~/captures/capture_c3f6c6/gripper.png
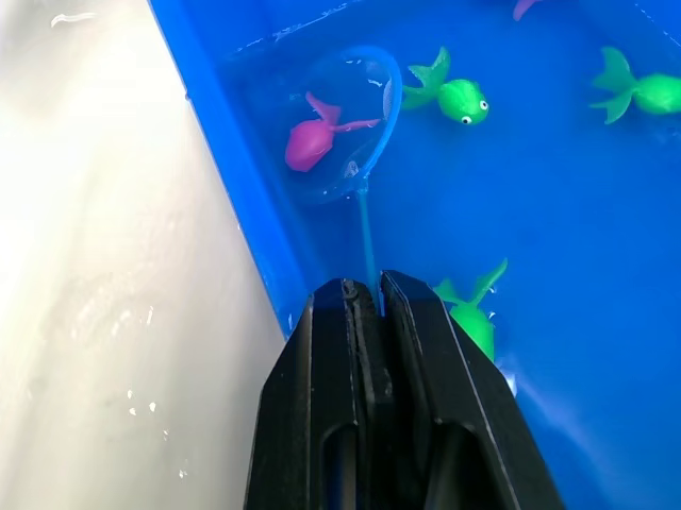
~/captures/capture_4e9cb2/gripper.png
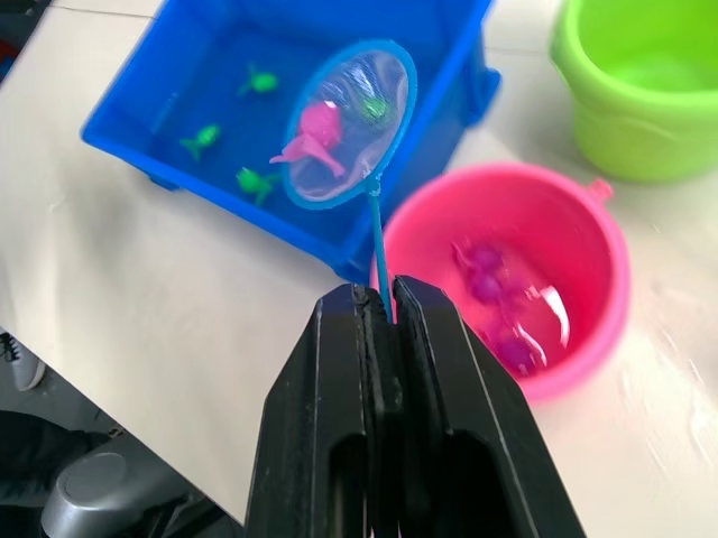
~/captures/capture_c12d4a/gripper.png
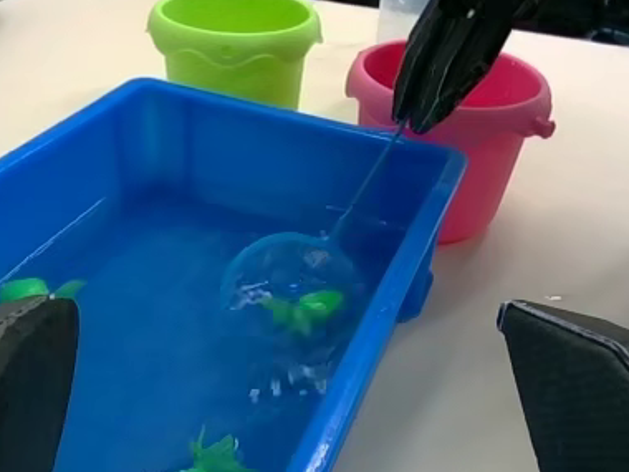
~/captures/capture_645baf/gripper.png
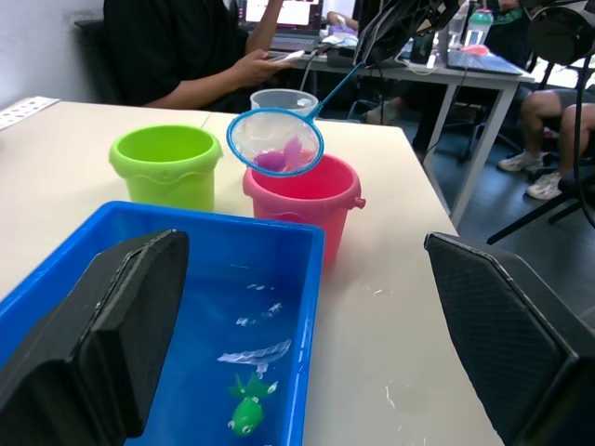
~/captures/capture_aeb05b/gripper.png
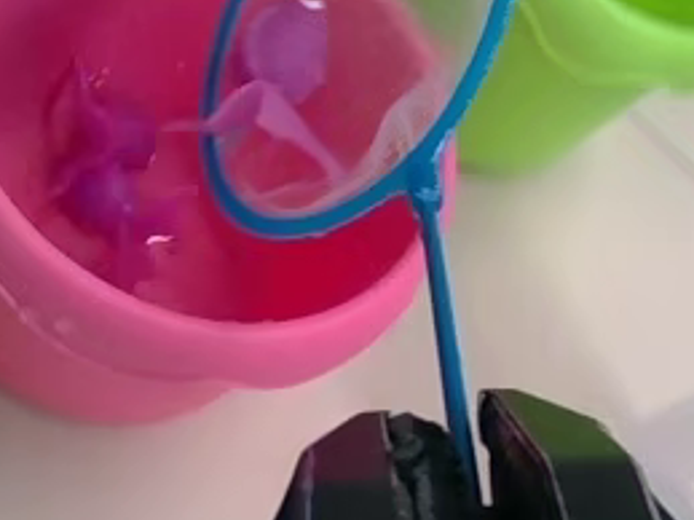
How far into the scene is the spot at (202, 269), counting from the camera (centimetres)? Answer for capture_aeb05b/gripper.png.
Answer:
28.9 cm
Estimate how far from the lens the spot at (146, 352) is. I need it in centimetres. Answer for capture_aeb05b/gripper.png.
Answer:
20.5 cm
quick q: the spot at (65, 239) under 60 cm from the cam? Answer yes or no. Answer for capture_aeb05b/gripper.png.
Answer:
yes
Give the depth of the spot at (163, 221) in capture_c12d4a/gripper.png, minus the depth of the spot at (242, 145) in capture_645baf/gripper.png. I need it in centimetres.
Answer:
8.2 cm
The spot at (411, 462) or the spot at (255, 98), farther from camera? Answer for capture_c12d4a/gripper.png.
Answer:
the spot at (255, 98)
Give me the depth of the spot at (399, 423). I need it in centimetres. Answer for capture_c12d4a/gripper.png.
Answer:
27.9 cm
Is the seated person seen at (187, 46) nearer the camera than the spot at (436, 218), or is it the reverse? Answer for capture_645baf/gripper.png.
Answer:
the spot at (436, 218)
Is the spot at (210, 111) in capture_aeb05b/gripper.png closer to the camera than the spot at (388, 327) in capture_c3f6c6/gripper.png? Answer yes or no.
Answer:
no
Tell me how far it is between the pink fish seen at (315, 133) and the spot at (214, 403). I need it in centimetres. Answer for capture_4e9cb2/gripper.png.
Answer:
24.4 cm
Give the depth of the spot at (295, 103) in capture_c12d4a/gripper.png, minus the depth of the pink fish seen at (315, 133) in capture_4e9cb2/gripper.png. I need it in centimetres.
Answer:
27.3 cm
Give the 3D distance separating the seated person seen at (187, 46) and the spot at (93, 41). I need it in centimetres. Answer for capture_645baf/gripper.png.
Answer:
25.4 cm
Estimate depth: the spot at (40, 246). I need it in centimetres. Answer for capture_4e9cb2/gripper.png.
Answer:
50.8 cm
